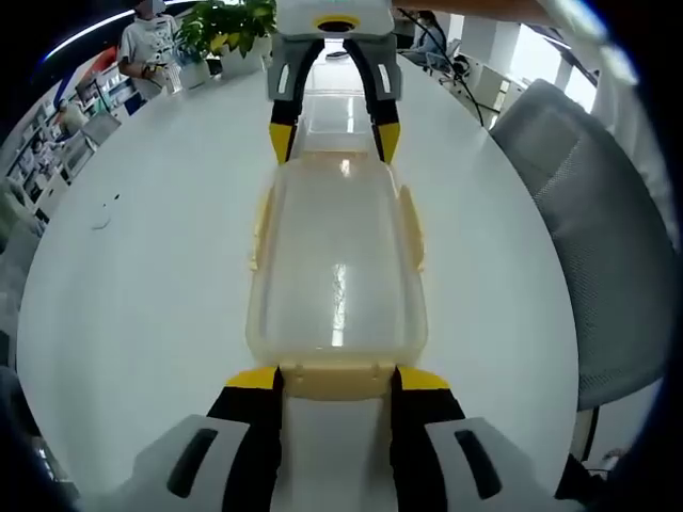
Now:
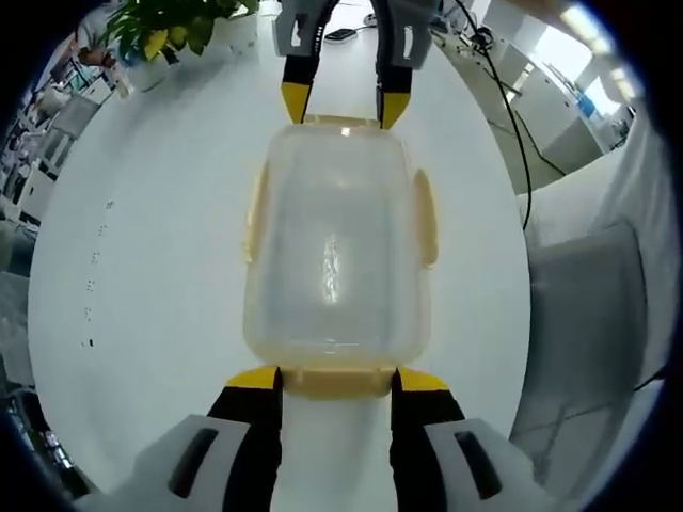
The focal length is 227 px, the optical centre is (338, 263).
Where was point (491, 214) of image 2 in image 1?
[448, 111]
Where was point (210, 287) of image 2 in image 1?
[259, 127]
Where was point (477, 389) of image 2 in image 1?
[482, 179]
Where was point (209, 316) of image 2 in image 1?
[255, 136]
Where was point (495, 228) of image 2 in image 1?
[453, 116]
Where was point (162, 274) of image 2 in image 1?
[219, 132]
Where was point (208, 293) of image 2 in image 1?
[257, 129]
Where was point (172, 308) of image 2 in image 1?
[222, 142]
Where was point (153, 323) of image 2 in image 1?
[199, 154]
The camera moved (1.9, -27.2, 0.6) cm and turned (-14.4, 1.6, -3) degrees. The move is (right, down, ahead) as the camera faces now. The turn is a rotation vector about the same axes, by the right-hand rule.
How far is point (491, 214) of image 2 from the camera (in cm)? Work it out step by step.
Same point in image 1: (448, 111)
Lens distortion: too large to triangulate
Depth by eye ≈ 22.7 cm
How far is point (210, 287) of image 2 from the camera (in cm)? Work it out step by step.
Same point in image 1: (259, 127)
Lens distortion: too large to triangulate
Depth by eye ≈ 19.1 cm
